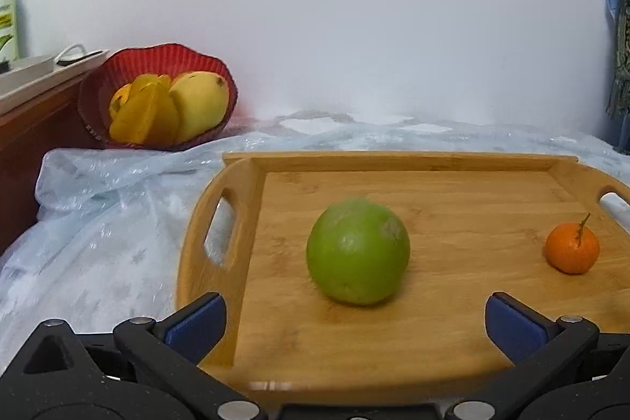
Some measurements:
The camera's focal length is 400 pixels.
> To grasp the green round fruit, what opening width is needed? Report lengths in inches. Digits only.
2.2
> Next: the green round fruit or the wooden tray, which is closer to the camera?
green round fruit
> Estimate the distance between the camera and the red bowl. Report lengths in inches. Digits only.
20.9
